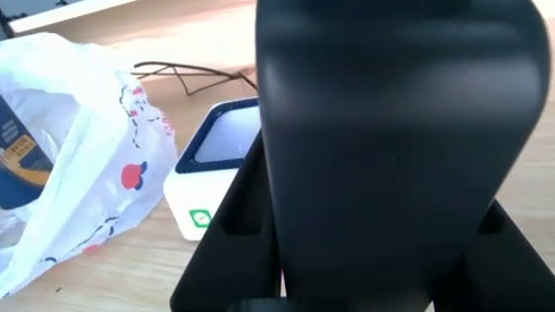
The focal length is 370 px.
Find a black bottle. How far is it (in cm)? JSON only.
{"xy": [403, 35], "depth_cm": 4.4}
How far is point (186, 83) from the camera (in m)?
0.644
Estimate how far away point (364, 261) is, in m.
0.073
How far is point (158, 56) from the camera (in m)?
0.675
